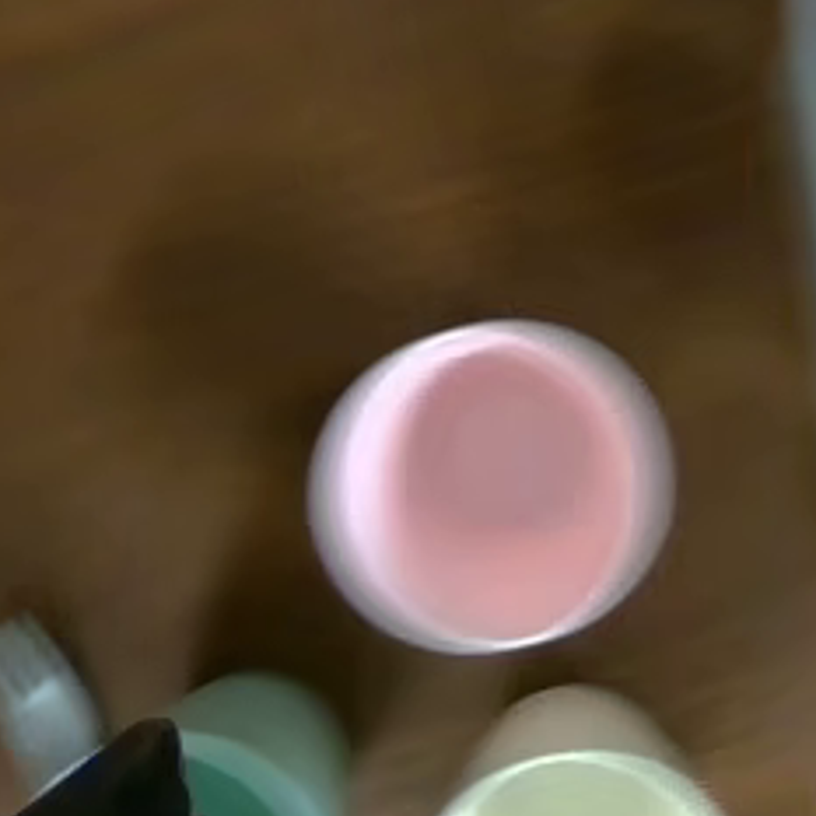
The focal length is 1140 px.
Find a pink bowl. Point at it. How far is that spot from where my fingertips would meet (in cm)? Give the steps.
Where the fingertips would meet: at (511, 777), depth ≈ 9.5 cm
Pink bowl: at (492, 481), depth ≈ 34.4 cm
Ahead = object depth − fingertip depth = 34.4 − 9.5 = 24.9 cm
Right of the fingertips ≈ -0.8 cm
Down from the fingertips ≈ -0.1 cm
Total distance = √(ahead² + right² + down²) = √(24.9² + (-0.8)² + (-0.1)²) = 24.9 cm
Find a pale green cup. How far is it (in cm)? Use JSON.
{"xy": [264, 744], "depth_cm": 28.6}
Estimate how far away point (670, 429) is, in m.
0.351
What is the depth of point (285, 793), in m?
0.277
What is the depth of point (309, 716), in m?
0.336
